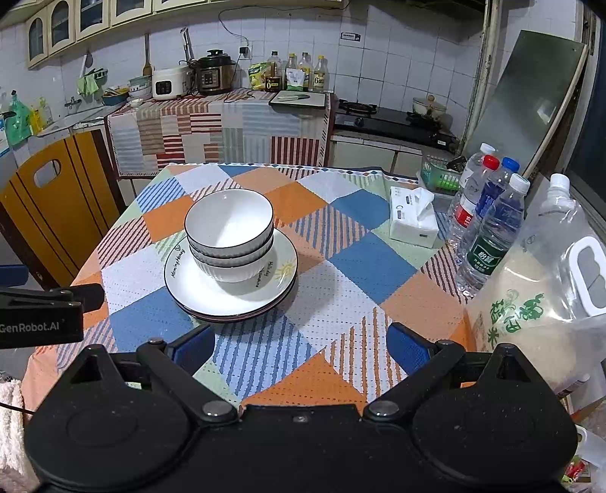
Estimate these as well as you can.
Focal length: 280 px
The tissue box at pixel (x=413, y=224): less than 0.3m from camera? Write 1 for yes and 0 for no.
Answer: 0
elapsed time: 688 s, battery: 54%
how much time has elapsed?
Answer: 688 s
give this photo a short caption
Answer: robot gripper at a kitchen table
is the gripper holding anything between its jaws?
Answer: no, it's empty
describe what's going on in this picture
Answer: a robot gripper with dark jaws and blue pads is in front of a table with a colorful patchwork-style cloth. on the table there are stacked white bowls on plates, a white tissue pack, and a group of plastic bottles beside a big clear bag. behind it is a tiled kitchen with a stove, a cooker and some condiment bottles on the counter.
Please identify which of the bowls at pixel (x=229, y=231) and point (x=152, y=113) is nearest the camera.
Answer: The bowls at pixel (x=229, y=231).
